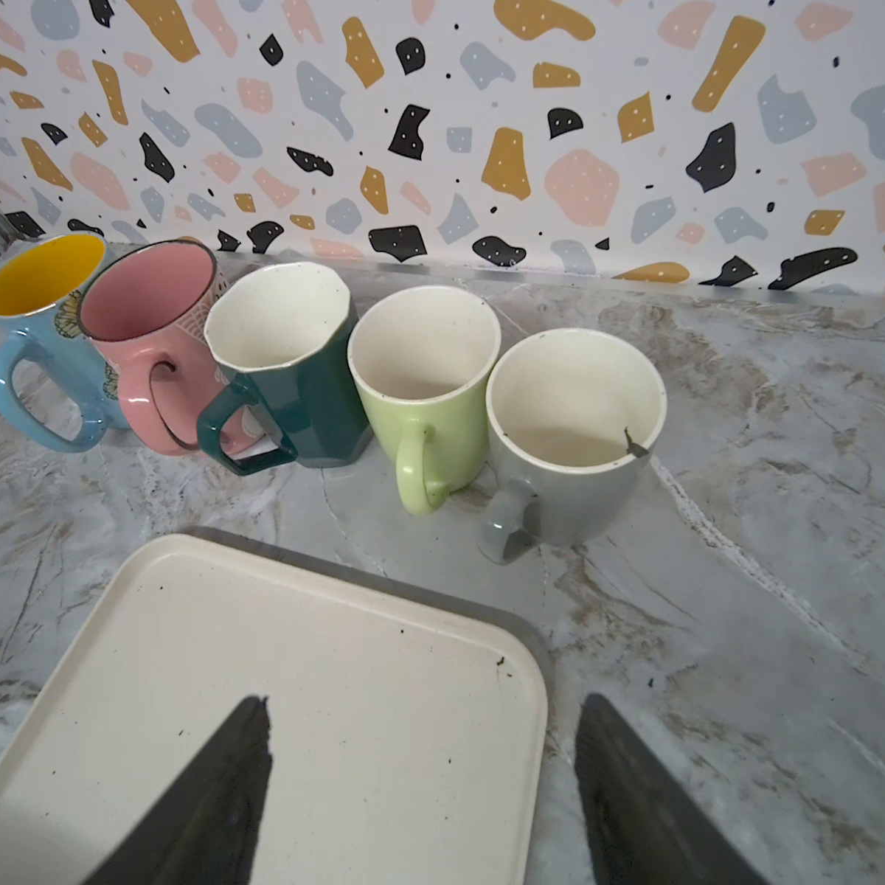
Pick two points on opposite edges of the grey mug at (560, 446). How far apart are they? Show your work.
Physical size ≈ 6.6 cm
Edge pixels: (489, 443), (647, 450)
Size in the image = √((647 - 489)² + (450 - 443)²) = 158 px
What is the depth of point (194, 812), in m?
0.066
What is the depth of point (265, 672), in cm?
27.9
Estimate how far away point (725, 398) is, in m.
0.340
